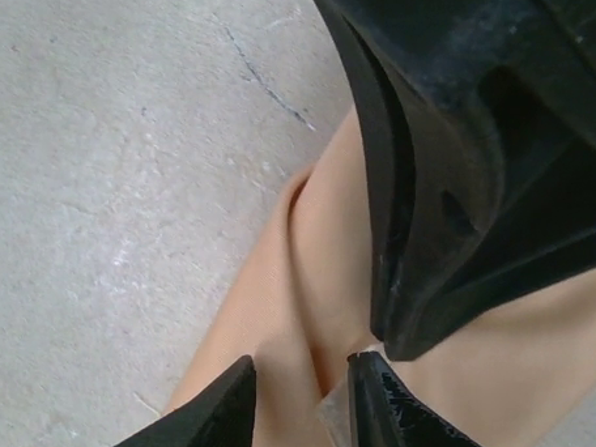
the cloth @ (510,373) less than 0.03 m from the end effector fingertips No.
